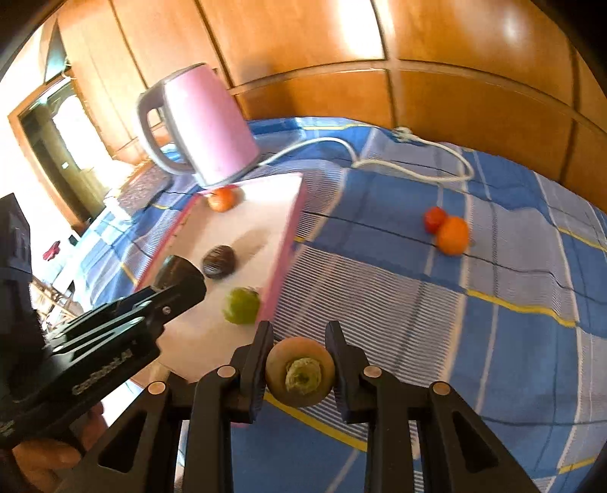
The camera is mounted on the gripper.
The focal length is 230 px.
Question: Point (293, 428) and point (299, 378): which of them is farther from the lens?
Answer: It's point (293, 428).

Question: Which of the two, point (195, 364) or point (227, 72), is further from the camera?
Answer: I'd go with point (227, 72).

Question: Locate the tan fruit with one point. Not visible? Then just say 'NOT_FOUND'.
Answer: (300, 372)

